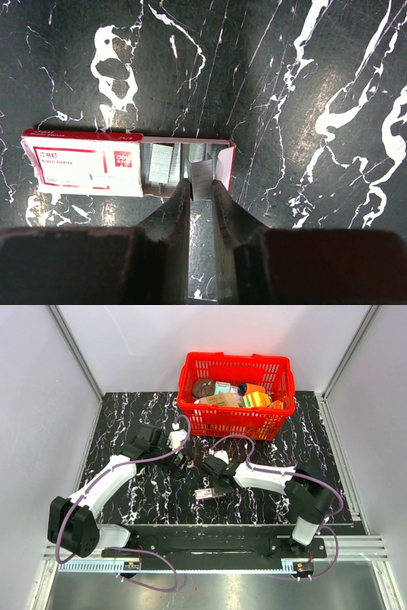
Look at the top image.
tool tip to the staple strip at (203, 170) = 1.4cm.
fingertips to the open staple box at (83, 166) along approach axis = 0.8cm.
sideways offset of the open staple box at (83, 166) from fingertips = 7.1cm left.
